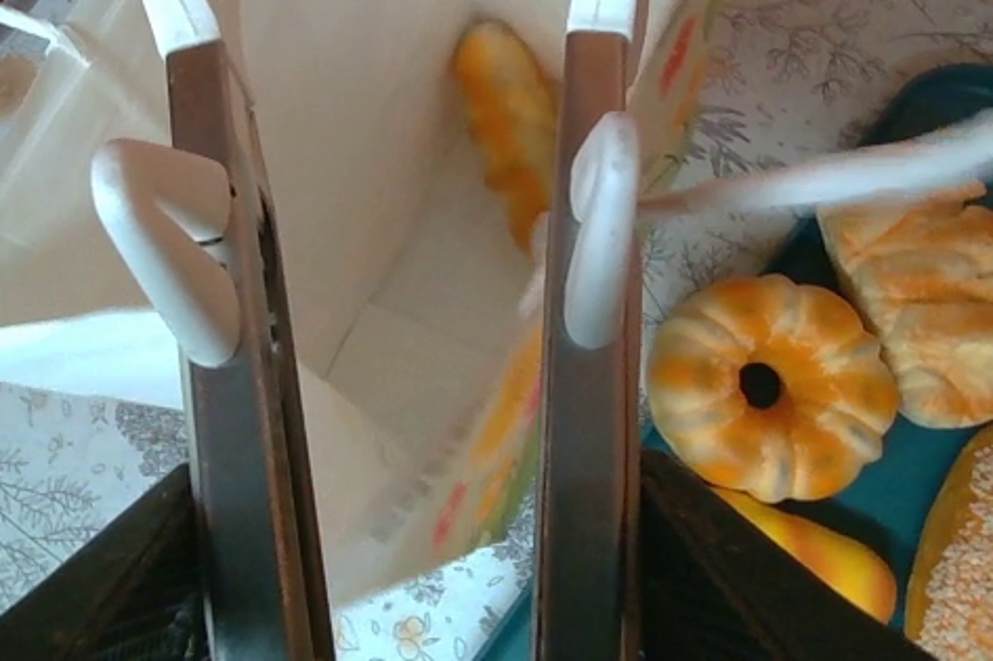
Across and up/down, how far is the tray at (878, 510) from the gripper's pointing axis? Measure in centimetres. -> Shift 18.6 centimetres right and 17.7 centimetres down.
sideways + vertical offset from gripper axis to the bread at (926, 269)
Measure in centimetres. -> You'd move 19.5 centimetres right and 8.3 centimetres down.
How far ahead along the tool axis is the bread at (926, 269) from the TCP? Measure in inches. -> 7.7 inches.
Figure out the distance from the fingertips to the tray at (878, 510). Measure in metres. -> Estimated at 0.305 metres.
